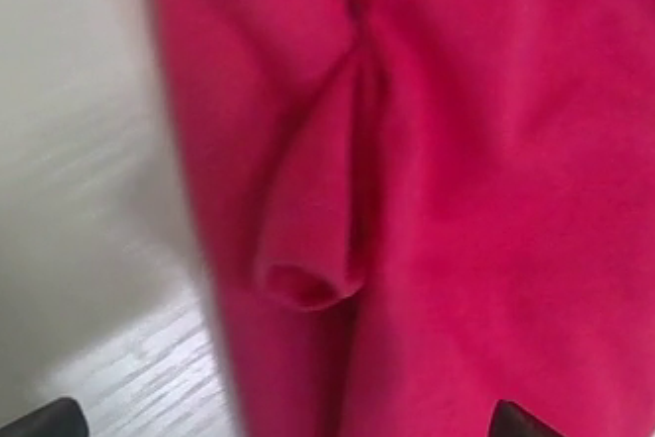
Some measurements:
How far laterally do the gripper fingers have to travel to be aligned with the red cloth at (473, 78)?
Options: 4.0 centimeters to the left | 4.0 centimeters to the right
4.0 centimeters to the right
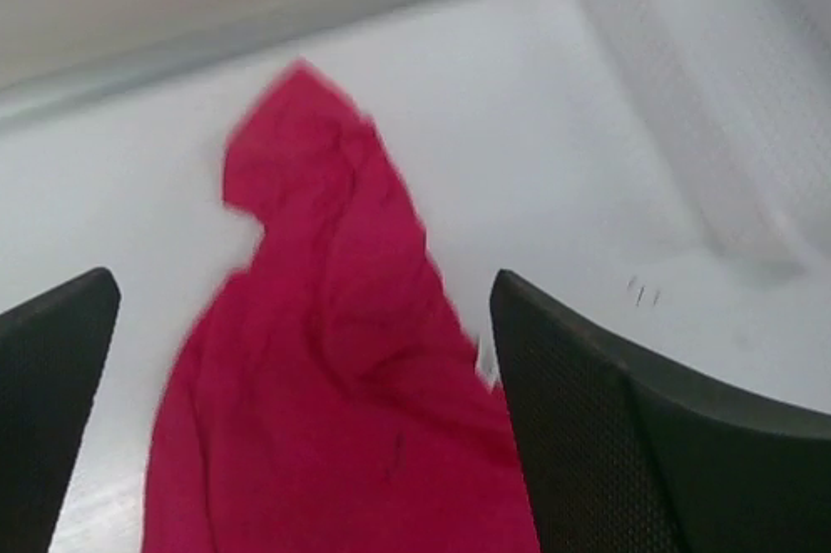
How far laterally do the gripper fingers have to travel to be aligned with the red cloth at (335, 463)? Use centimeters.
1.2 centimeters to the right
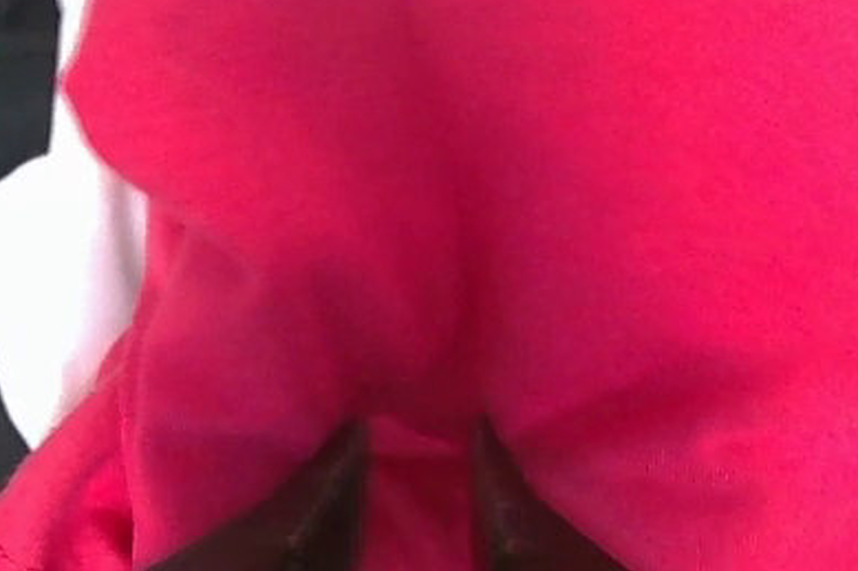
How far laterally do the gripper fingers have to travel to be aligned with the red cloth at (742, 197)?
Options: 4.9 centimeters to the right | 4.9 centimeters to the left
4.9 centimeters to the right
